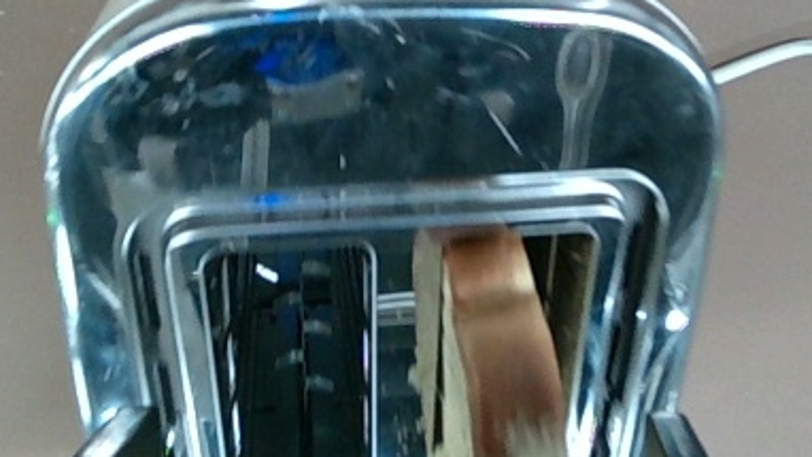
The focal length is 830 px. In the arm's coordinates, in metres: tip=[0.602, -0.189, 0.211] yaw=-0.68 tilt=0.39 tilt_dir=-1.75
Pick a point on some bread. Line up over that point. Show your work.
Bread: pixel (485, 345)
Where the gripper would land: (389, 324)
Offset right in the picture ≈ 0.017 m
Offset up in the picture ≈ 0.012 m (measured parallel to the ground, though from here the point appears below the landing spot)
Picture right, in the arm's axes = (cos(yaw), sin(yaw)) = (cos(-0.68), sin(-0.68)) = (0.778, -0.629)
Picture up, in the arm's axes = (-sin(yaw), cos(yaw)) = (0.629, 0.778)
Move = offset right * picture right + offset up * picture up = 0.017 * (0.778, -0.629) + 0.012 * (0.629, 0.778) = (0.021, -0.001) m
New position = tip + move = (0.602, -0.189) + (0.021, -0.001) = (0.623, -0.190) m
Distance to move = sqrt(0.021^2 + (-0.001)^2) = 0.021 m
Lined up before moving (within 0.02 m)? 0.021 >= 0.02, so no
